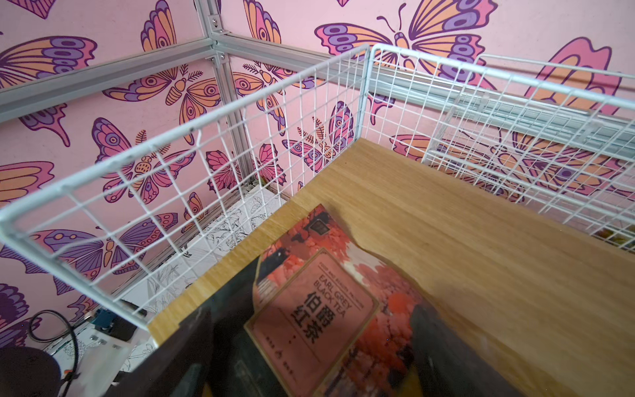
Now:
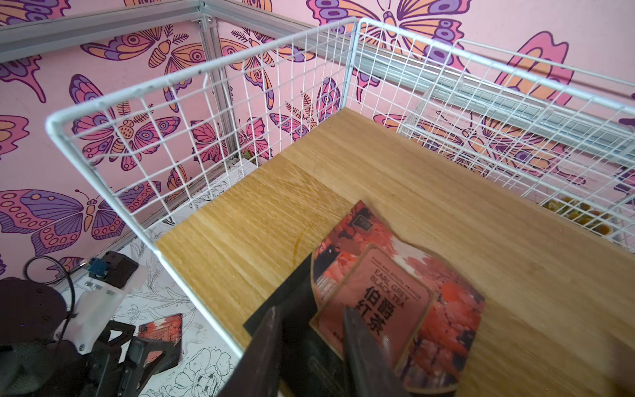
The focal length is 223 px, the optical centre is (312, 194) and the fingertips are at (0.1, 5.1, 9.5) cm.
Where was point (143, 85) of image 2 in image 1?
[124, 153]
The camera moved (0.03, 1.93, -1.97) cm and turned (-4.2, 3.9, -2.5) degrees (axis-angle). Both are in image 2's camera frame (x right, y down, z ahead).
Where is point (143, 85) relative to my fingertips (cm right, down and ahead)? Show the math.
In image 1: (124, 153)
Lens distortion: small
Without the rotation = (124, 153) rotated by (4.2, -3.9, 2.5) degrees = (95, 123)
Parallax in x = 95 - 143 = -48 px
Pixels from centre = 95 - 312 = -217 px
Depth = (focal length * move right - pixels from centre * move ahead) / parallax = (223 * 0.03 - (-217) * (-1.97)) / (-48) = (6.69 - 427.49) / (-48) = -420.8 / (-48) = 8.8 cm
Right of the camera ~ -6.6 cm
Down from the camera ~ -4.0 cm
From the fingertips = (right, down, depth) - fingertips = (-6.6, -4.0, 8.8) - (0.1, 5.1, 9.5) = (-6.7, -9.1, -0.7) cm
Is that point where the fingertips would close? no
